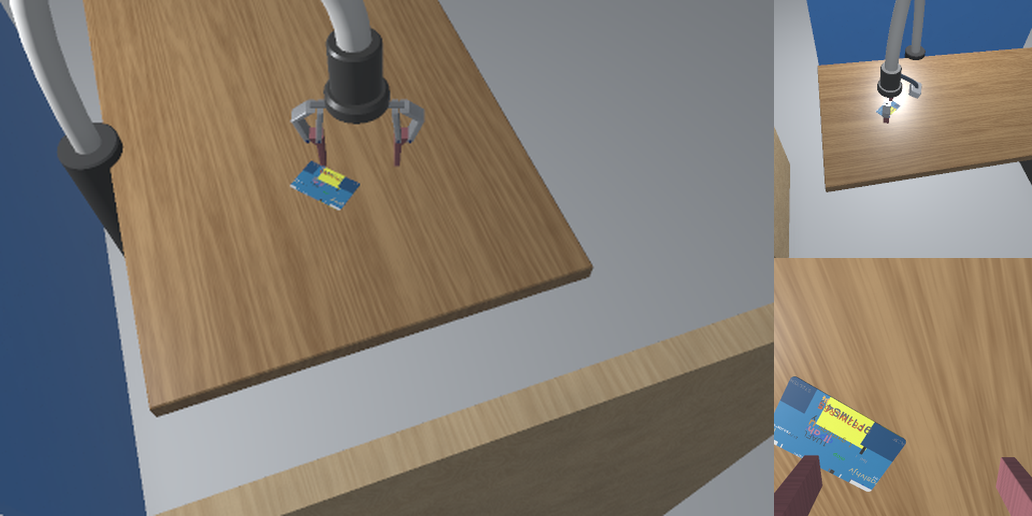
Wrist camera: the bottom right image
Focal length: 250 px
distance from camera to the card near (833,434): 17.0 cm
distance from camera to the point at (830,387): 16.1 cm
distance from camera to the point at (865,304): 14.6 cm
distance from camera to the point at (897,374): 15.7 cm
